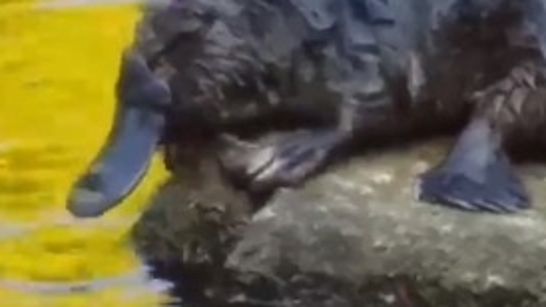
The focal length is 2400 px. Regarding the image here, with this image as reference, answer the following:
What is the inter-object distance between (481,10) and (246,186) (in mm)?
379

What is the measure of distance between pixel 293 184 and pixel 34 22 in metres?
1.14

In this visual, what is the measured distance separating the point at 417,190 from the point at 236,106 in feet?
0.78

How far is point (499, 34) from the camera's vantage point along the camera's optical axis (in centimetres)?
299

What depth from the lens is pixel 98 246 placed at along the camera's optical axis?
298 centimetres

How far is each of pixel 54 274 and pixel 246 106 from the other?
0.30 m

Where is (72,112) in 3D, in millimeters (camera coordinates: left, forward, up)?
(285, 3433, 58)

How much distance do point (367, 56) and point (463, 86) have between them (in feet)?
0.56

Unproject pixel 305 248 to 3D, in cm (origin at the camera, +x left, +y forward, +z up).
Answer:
(-4, 282, -11)

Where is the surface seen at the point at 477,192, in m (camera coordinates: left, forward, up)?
(-0.24, 2.83, -0.05)

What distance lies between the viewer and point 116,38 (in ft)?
12.4

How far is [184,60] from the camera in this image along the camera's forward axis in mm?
2790

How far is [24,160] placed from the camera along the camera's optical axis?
10.6 feet

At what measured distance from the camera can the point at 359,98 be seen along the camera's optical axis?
113 inches

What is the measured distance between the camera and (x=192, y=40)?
2783mm

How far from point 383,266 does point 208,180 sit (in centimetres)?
26

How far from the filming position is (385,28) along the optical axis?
2896 millimetres

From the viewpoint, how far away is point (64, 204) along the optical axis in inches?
120
